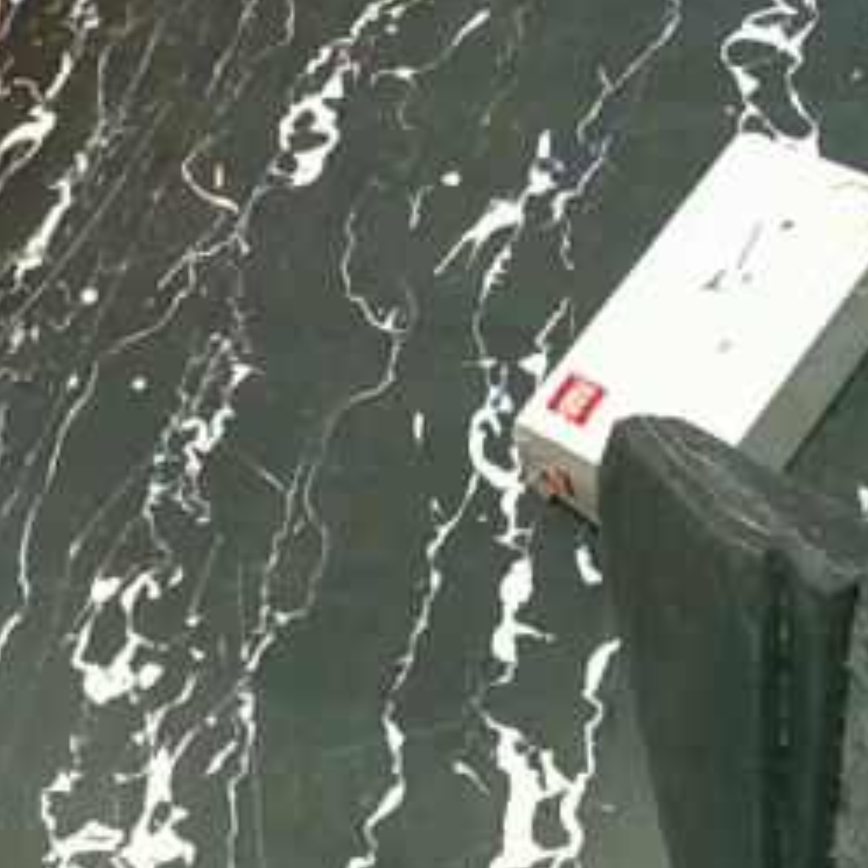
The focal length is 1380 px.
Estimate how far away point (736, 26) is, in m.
0.460
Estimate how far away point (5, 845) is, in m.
0.385
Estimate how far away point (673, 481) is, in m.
0.124
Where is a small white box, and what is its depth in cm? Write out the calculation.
Position in the image: (782, 267)
Edges: (633, 266), (820, 413)
Size in pixels = √((820 − 633)² + (413 − 266)²) = 238 px
Physical size ≈ 6.1 cm
Depth = focal length × physical size ÷ size in pixels = 1380 × 6.1 ÷ 238 = 35.4 cm
